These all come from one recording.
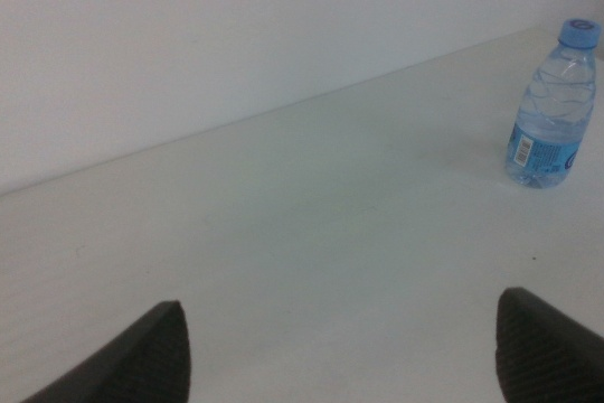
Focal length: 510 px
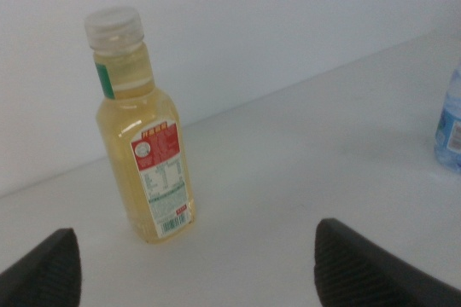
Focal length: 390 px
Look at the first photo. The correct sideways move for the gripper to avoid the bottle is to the left.
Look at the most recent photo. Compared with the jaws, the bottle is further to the left in the image.
